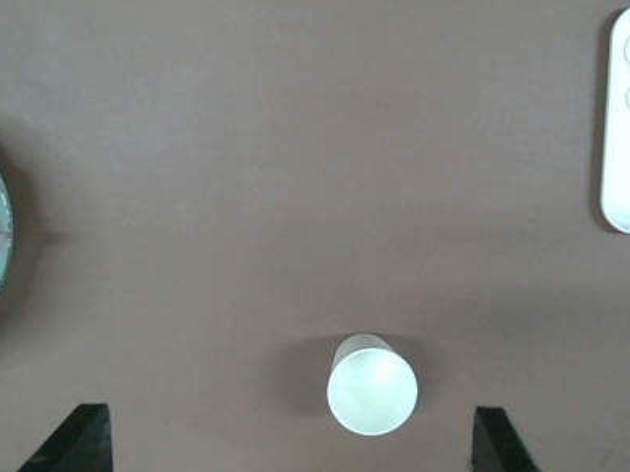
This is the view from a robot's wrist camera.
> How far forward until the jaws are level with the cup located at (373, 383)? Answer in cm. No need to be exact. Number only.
34
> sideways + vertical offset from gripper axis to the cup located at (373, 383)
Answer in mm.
right 46; down 115
